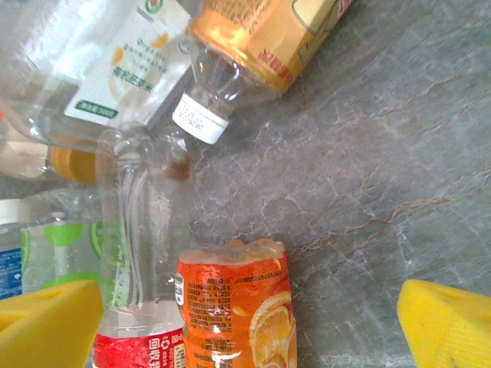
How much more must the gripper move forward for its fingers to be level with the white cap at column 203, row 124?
93 millimeters
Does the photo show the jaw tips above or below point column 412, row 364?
above
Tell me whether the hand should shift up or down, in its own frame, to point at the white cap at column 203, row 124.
up
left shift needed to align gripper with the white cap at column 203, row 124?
yep
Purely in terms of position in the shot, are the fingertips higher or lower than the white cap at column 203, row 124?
lower
